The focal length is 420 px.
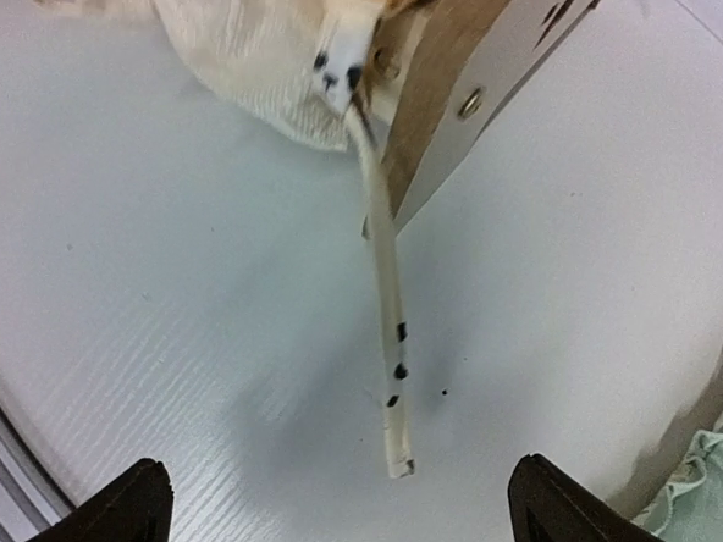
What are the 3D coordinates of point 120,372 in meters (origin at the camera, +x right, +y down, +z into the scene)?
(-0.116, 0.049, 0.175)

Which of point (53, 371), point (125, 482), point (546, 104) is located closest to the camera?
point (125, 482)

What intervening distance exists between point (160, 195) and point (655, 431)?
0.309 m

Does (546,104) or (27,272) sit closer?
(27,272)

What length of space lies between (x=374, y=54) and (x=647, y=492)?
261mm

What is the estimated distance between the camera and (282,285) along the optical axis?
7.71 inches

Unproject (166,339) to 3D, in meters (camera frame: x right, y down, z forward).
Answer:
(-0.092, 0.033, 0.183)

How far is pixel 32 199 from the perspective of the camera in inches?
7.61

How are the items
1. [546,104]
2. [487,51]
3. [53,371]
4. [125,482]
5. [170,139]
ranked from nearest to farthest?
[125,482] → [487,51] → [53,371] → [170,139] → [546,104]

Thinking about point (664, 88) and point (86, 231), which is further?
point (664, 88)

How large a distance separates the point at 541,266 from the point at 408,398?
100 mm

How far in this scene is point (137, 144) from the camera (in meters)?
0.209

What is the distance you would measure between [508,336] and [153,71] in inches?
10.30

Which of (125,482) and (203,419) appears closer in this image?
(125,482)

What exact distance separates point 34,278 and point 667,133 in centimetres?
44.0

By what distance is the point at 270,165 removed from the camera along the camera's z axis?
0.212 metres

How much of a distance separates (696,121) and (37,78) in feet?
1.733

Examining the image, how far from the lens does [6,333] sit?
0.562 feet

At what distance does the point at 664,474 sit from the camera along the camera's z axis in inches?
7.33

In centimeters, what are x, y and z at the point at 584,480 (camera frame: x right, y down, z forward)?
(11.9, 11.0, 18.3)

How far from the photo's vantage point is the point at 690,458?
0.543 ft

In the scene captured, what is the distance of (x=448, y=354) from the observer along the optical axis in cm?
19.5

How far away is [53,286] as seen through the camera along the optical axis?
182 millimetres
